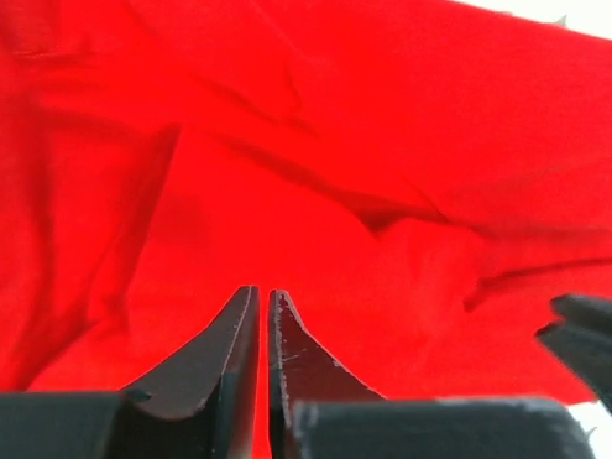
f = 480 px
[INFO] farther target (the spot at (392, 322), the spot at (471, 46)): spot at (392, 322)
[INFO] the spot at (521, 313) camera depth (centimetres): 29.2
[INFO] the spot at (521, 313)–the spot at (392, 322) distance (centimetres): 9.4
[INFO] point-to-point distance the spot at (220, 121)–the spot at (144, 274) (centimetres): 7.0
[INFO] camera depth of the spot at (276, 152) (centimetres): 20.1
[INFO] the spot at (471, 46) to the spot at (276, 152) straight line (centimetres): 9.8
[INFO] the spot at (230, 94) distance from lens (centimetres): 18.2
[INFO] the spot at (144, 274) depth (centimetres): 19.7
